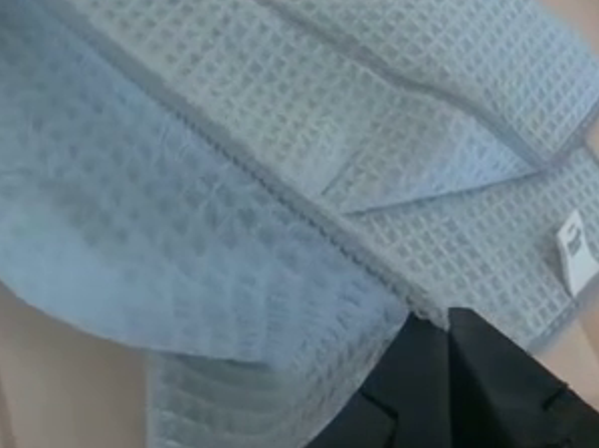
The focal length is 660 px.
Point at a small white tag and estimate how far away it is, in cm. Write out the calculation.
Location: (581, 266)
Edge pixels: (562, 225), (586, 282)
Size in pixels = sqrt((586 - 562)^2 + (282 - 225)^2) = 62 px
Real size ≈ 2.9 cm
Distance = focal length * real size / size in pixels = 660 * 2.9 / 62 = 30.9 cm
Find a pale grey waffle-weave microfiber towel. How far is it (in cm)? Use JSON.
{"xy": [202, 177], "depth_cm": 20.7}
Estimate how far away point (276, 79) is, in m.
0.26
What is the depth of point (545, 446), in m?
0.06
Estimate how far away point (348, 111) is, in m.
0.26
